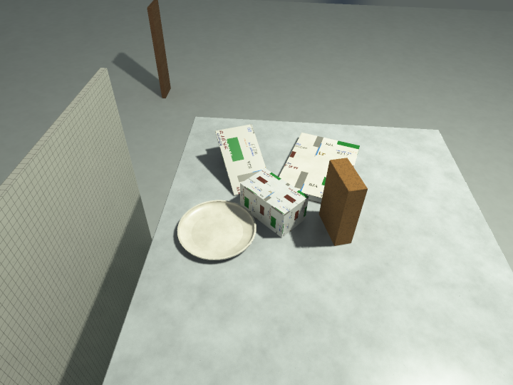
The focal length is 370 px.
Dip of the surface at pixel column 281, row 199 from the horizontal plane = 0 deg
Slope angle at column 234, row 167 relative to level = 30 deg
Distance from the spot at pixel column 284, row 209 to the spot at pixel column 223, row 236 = 15.0 centimetres
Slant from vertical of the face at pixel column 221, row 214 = 87 deg
